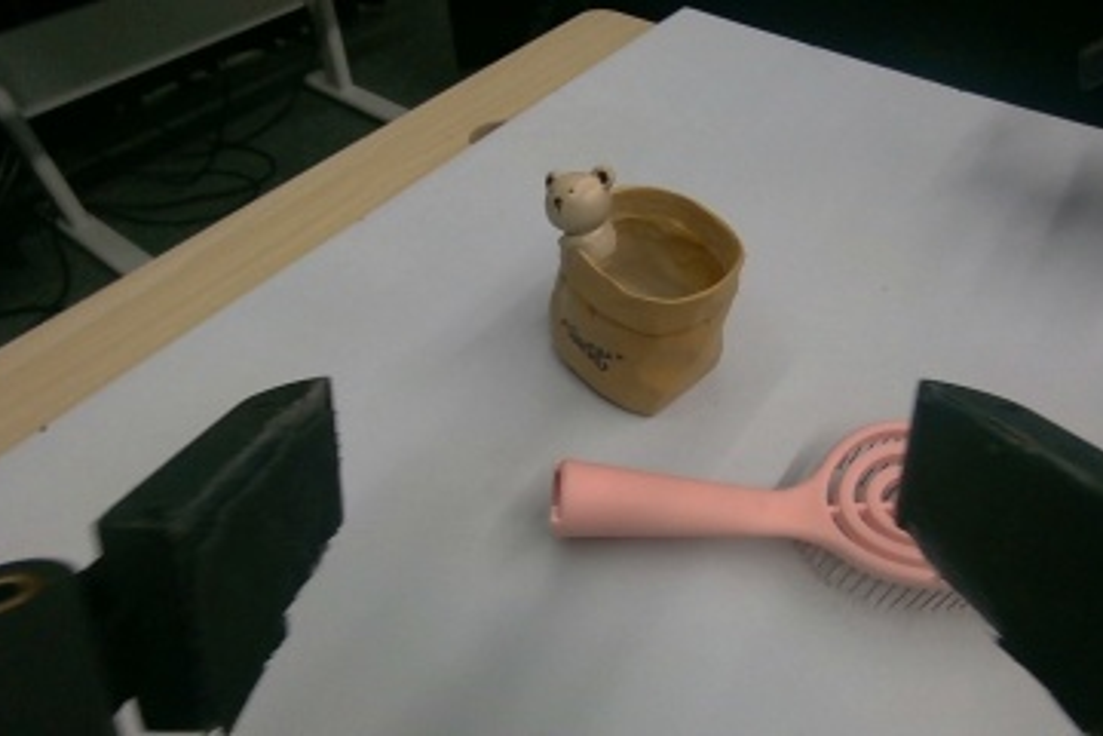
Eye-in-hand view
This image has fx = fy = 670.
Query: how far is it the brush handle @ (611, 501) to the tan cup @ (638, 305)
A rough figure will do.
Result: 3 in
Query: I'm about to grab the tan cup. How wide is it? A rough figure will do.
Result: Probably around 3 in.
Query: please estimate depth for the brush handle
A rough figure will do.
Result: It's 10 in away.
